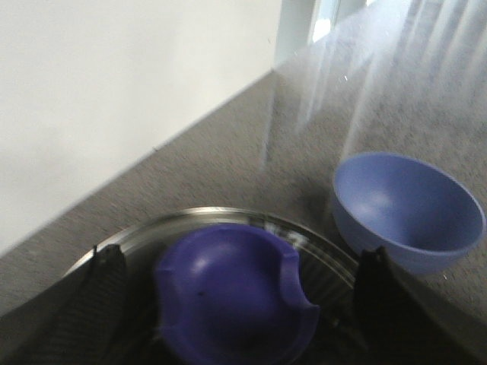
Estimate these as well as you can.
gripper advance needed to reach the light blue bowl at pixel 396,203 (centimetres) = 29
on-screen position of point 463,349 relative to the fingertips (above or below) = below
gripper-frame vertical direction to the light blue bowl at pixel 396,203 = down
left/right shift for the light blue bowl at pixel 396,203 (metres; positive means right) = 0.18
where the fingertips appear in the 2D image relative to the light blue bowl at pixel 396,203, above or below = below
